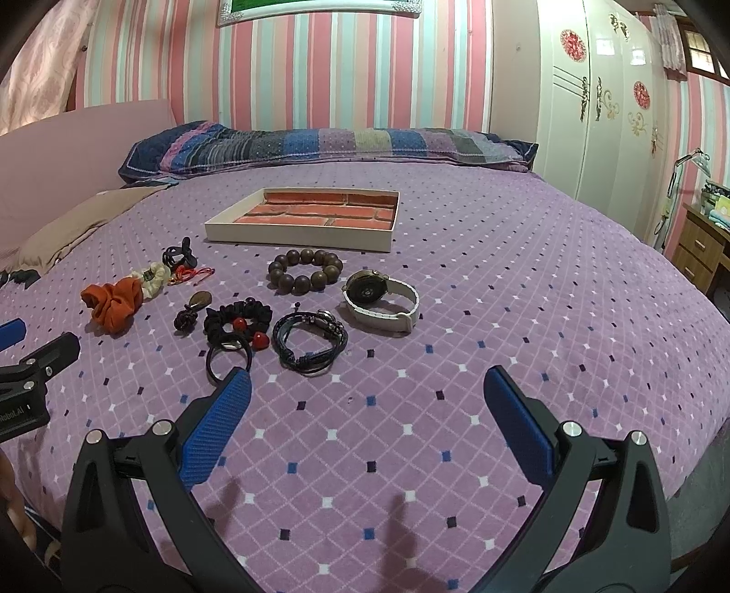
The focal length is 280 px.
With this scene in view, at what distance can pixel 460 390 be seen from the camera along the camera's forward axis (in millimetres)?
208

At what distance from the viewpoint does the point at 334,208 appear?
586 mm

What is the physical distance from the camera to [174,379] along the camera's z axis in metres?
0.203

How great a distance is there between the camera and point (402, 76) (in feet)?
4.744

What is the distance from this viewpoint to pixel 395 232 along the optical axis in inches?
19.23

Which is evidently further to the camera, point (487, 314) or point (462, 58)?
point (462, 58)

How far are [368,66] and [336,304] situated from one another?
182.9 cm

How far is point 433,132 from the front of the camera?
1.246m

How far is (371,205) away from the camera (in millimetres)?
602

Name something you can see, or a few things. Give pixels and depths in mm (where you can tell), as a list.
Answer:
- wooden nightstand (702, 247)
- white-strap watch (381, 300): 310 mm
- white wardrobe (607, 113)
- wooden bead bracelet (305, 271)
- black braided bracelet (311, 339)

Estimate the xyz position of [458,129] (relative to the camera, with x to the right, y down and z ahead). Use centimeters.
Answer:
(62.3, -106.2, 157.6)

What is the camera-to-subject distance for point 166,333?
24.6 centimetres

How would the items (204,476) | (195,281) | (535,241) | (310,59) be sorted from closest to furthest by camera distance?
(204,476), (195,281), (535,241), (310,59)

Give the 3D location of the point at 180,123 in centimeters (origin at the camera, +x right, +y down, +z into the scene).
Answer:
(-133.0, -120.7, 145.5)

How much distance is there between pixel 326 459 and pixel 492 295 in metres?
0.263

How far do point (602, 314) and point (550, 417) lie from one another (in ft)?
1.091

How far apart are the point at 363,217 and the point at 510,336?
0.374m

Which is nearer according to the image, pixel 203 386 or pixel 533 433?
pixel 533 433
